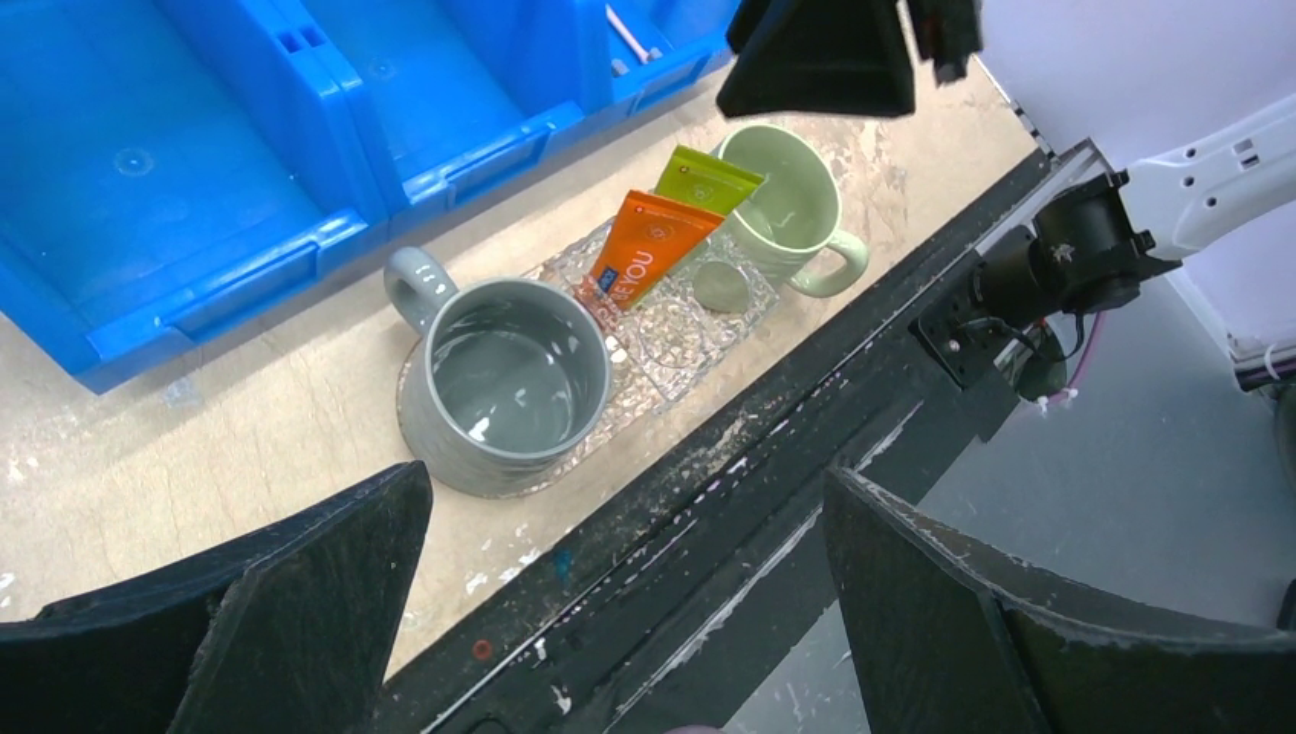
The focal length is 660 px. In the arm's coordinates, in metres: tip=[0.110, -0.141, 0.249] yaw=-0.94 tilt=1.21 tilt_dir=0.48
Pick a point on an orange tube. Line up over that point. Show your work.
Orange tube: pixel (659, 225)
Going straight down, the gripper lands at: (480, 551)
Gap right in the image ≈ 0.049 m
Gap up in the image ≈ 0.136 m
Image right, in the arm's axes = (cos(yaw), sin(yaw)) = (cos(-0.94), sin(-0.94)) = (0.590, -0.808)
Image up, in the arm's axes = (-sin(yaw), cos(yaw)) = (0.808, 0.590)
Move = gap right × image right + gap up × image up = 0.049 × (0.590, -0.808) + 0.136 × (0.808, 0.590) = (0.139, 0.041) m
Target = tip + move = (0.110, -0.141) + (0.139, 0.041) = (0.249, -0.100) m
Length of the move = √(0.139² + 0.041²) = 0.145 m
Lined up before the move (within 0.02 m)? 0.145 ≥ 0.02, so no
